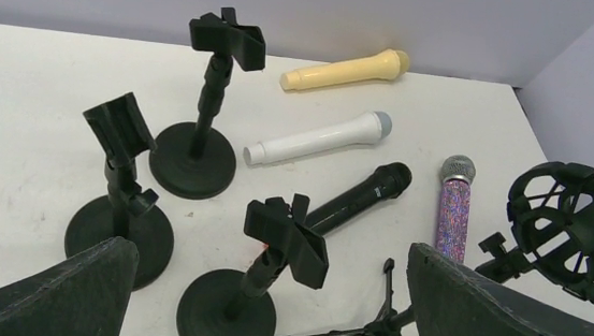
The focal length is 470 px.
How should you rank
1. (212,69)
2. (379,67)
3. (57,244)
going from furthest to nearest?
(379,67) > (57,244) > (212,69)

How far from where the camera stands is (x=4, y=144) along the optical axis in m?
0.528

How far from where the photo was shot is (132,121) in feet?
1.115

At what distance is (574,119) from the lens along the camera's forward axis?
2.842ft

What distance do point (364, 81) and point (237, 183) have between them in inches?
12.37

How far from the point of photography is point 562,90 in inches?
35.08

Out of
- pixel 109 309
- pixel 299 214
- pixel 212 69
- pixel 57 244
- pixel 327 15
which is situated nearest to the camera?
pixel 109 309

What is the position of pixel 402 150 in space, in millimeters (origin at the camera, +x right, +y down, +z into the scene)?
(165, -26, 740)

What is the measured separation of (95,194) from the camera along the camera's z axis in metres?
0.533

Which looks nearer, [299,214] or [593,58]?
[299,214]

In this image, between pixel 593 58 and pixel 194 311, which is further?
pixel 593 58

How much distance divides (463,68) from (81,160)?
683 millimetres

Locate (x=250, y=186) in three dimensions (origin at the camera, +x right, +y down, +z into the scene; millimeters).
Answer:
(-61, 25, 612)

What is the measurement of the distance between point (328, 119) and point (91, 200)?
0.364 metres

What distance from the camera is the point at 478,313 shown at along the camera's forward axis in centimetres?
9.2

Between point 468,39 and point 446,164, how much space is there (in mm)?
254

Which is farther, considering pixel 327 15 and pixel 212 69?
pixel 327 15

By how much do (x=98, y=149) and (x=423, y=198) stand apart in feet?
1.512

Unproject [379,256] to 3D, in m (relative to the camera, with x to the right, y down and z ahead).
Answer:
(0.111, 0.119, 0.622)

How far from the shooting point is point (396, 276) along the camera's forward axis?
614 mm

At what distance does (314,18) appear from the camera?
72.1cm

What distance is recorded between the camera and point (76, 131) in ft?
1.862

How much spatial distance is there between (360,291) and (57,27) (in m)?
0.545
